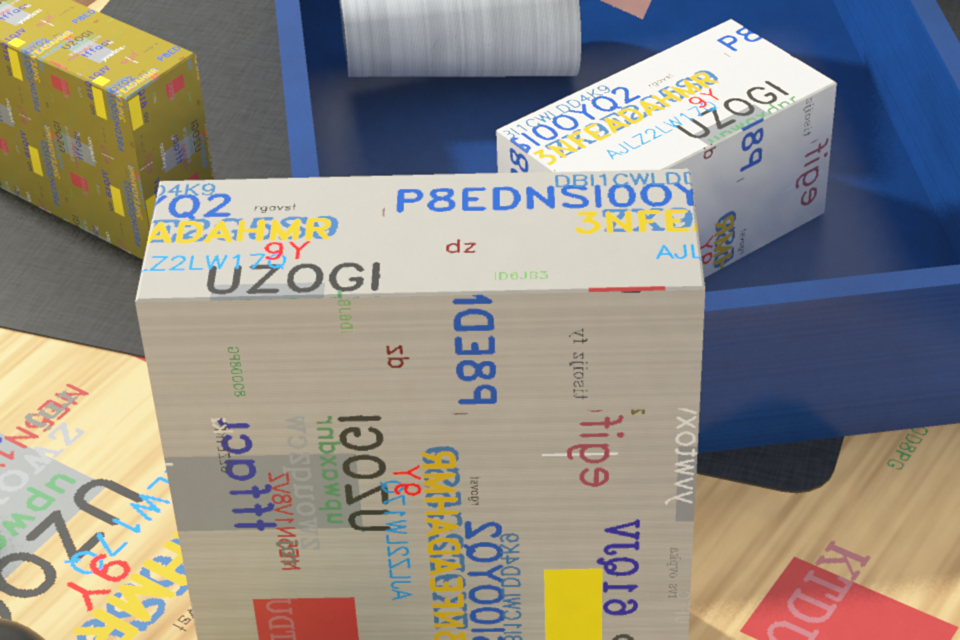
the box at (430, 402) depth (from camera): 63 cm.
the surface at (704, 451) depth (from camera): 84 cm.
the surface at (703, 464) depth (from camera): 83 cm.
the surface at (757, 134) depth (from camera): 88 cm.
